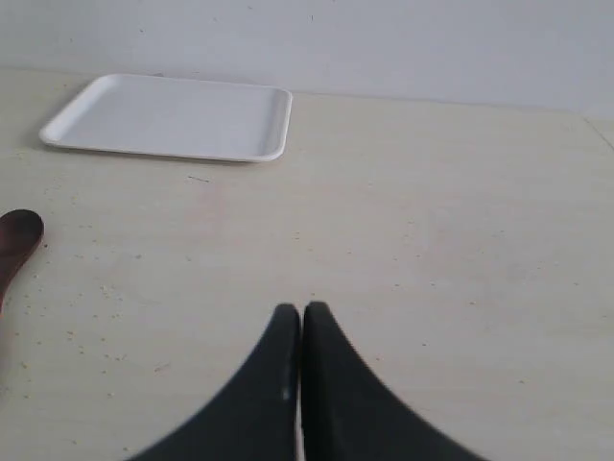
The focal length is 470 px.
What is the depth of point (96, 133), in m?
0.529
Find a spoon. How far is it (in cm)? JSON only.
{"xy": [17, 241], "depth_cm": 37.7}
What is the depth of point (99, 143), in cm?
51.0
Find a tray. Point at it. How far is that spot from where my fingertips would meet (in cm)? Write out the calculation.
Where the fingertips would meet: at (302, 335), depth ≈ 12.0 cm
Tray: at (174, 117), depth ≈ 56.9 cm
Forward = object depth - fingertip depth = 56.9 - 12.0 = 44.9 cm
Right of the fingertips ≈ -15.6 cm
Down from the fingertips ≈ -14.3 cm
Distance = √(forward² + right² + down²) = √(44.9² + (-15.6)² + (-14.3)²) = 49.6 cm
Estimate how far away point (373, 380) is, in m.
0.082
